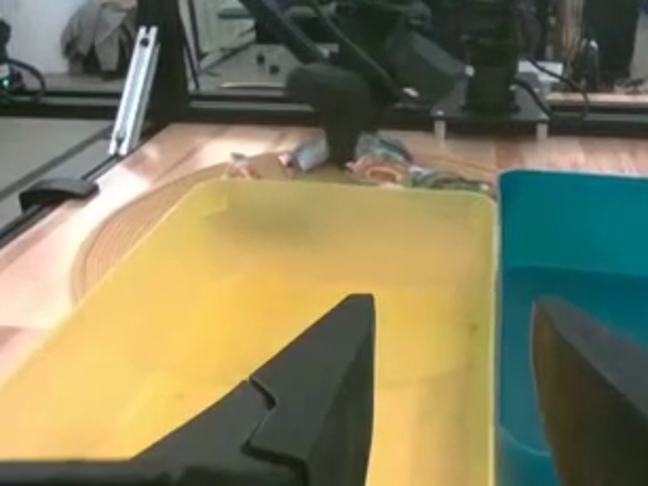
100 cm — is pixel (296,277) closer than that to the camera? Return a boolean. true
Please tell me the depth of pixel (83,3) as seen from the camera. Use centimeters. 418 cm
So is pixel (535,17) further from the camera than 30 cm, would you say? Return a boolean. true
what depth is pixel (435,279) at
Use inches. 16 in
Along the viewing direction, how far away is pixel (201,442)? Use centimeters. 6 cm
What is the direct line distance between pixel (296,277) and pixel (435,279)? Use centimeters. 9 cm
